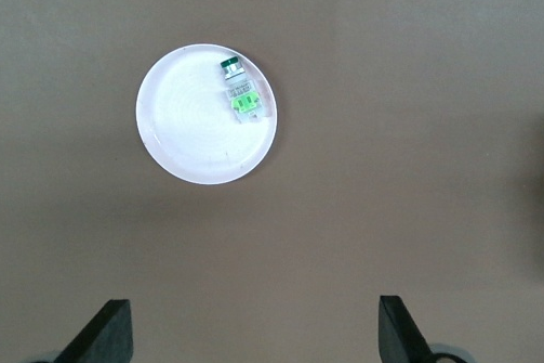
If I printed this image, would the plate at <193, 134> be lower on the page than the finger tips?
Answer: no
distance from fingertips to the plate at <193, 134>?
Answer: 16.7 in
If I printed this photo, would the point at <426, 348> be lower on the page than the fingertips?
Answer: yes
